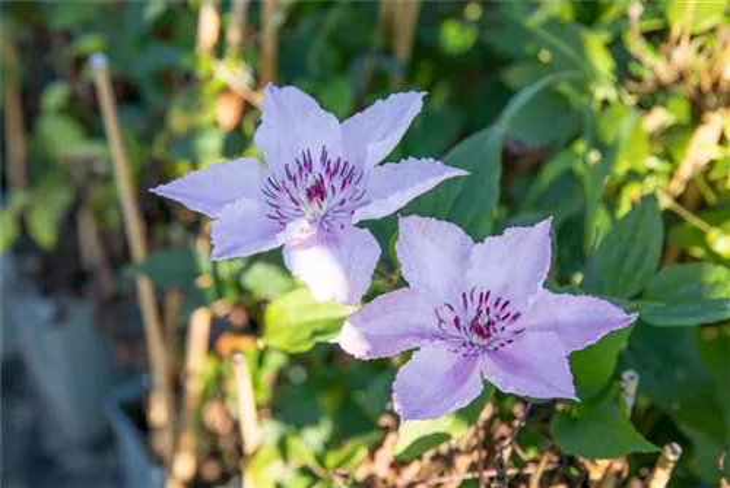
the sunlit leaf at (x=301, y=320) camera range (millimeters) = 682
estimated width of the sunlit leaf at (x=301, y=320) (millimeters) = 26
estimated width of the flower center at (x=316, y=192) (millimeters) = 38
